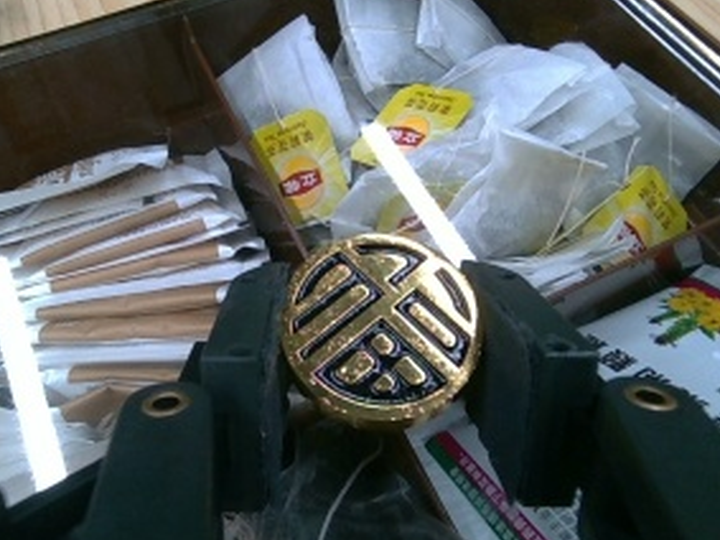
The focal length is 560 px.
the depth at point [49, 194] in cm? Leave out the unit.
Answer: 15
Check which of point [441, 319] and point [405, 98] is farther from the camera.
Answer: point [405, 98]
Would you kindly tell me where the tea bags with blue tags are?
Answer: The tags are yellow, not blue; they're near the top.
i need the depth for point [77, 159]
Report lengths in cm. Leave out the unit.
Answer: 18
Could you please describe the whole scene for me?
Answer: A dark gripper is closed around a round gold-and-black knob above a divided box. White tea bags with yellow tags fill one compartment, and a stack of brown-and-white paper packets fills another. Printed white packets lie at the lower right, and bright reflections cross the view.
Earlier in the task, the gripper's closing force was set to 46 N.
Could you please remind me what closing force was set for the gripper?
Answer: It was 46 N.
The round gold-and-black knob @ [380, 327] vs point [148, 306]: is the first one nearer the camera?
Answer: yep
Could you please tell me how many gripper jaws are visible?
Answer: There are two gripper jaws visible.
